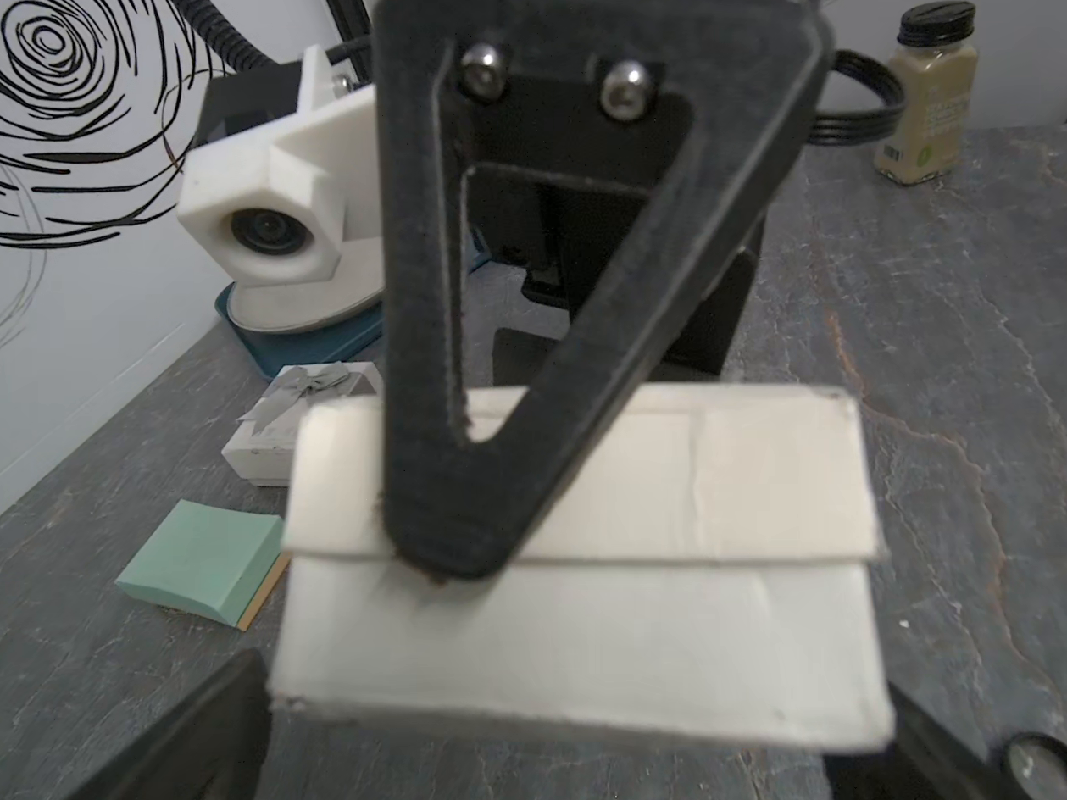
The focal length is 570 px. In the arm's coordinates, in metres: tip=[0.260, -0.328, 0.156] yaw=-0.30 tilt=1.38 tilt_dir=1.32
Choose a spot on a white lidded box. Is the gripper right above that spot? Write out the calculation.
White lidded box: pixel (575, 641)
Going straight down, the gripper lands at: (548, 667)
Offset right in the picture ≈ 0.011 m
Offset up in the picture ≈ -0.011 m, after correcting for the viewing angle (in raw pixels, the point is above the landing spot)
Picture right, in the arm's axes = (cos(yaw), sin(yaw)) = (cos(-0.30), sin(-0.30)) = (0.955, -0.296)
Picture up, in the arm's axes = (-sin(yaw), cos(yaw)) = (0.296, 0.955)
Move = offset right × picture right + offset up × picture up = 0.011 × (0.955, -0.296) + (-0.011) × (0.296, 0.955) = (0.007, -0.014) m
Goal = tip + move = (0.260, -0.328) + (0.007, -0.014) = (0.267, -0.342) m
Length of the move = √(0.007² + (-0.014)²) = 0.016 m
Lined up (within 0.02 m)? 0.016 < 0.02, so yes
